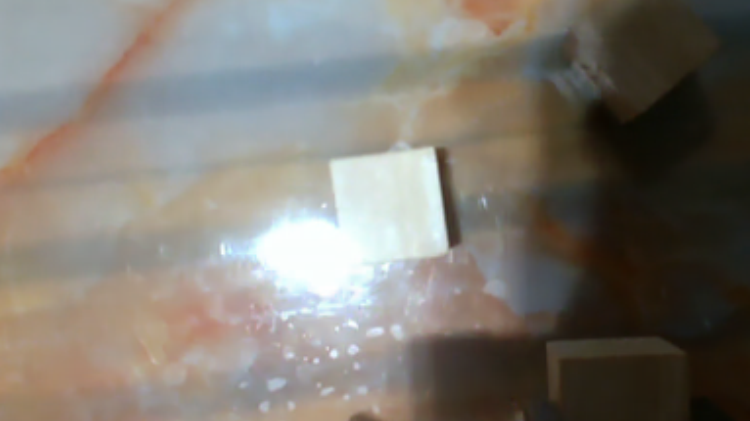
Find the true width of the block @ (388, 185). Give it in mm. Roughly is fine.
28 millimetres
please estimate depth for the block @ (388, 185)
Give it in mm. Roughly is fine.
239 millimetres
